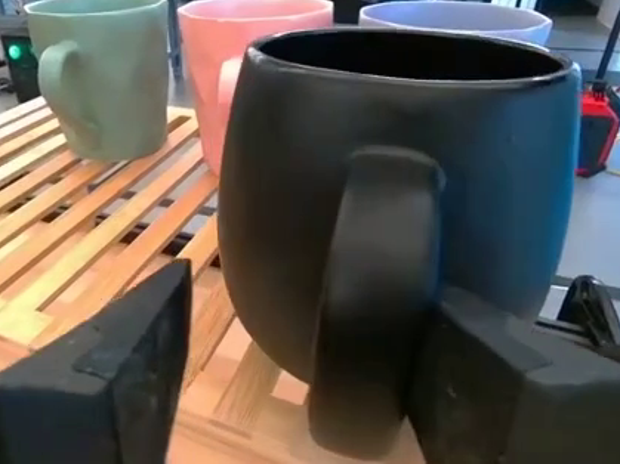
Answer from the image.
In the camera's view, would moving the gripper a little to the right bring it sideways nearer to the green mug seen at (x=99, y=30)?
no
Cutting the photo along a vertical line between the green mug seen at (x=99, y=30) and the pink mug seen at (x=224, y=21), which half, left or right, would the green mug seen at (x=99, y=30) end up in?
left
